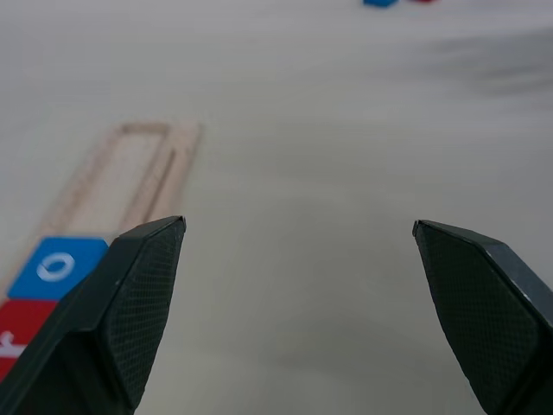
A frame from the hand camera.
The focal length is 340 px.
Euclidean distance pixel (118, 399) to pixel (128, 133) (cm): 22.1
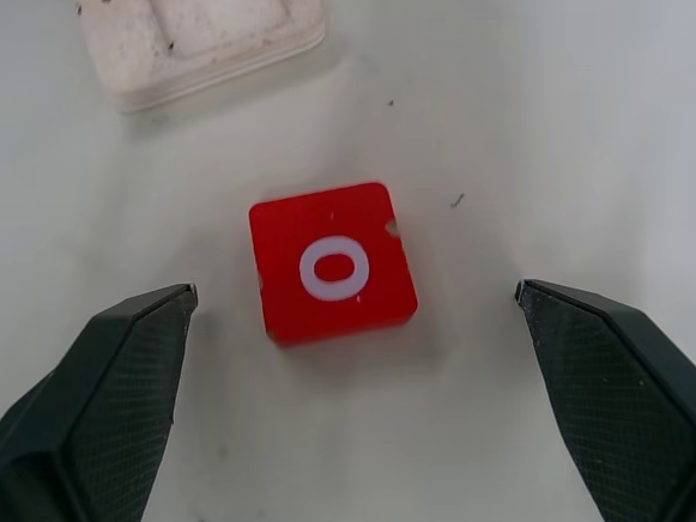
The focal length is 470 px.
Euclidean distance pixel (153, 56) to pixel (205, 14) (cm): 1.8
